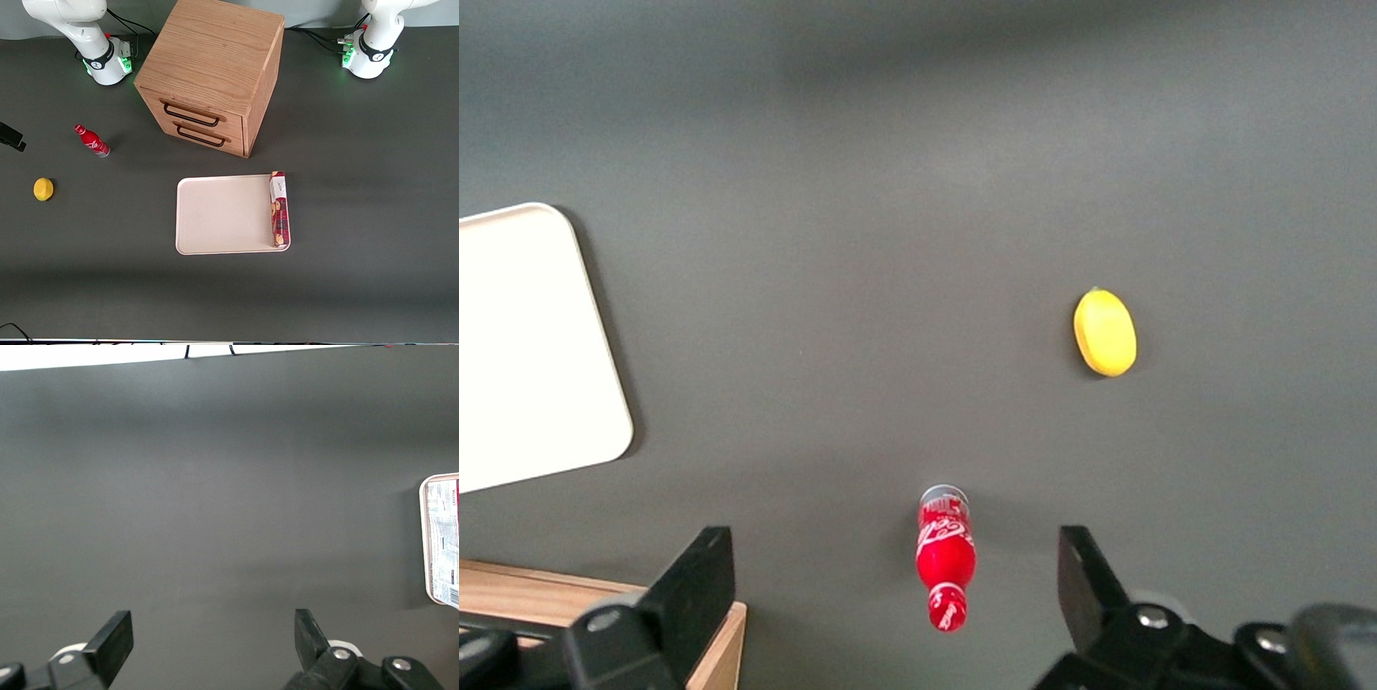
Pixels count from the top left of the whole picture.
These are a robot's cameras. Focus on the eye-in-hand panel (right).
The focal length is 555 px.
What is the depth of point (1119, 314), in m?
0.523
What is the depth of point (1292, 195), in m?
0.549
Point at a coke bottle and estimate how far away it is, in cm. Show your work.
Pixel: (946, 558)
Edges: (915, 558), (976, 558)
Size in pixels = 976 - 915 = 61 px
Real size: about 5.1 cm
Distance = focal length * real size / size in pixels = 555 * 5.1 / 61 = 46.4 cm
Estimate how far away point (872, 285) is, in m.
0.556
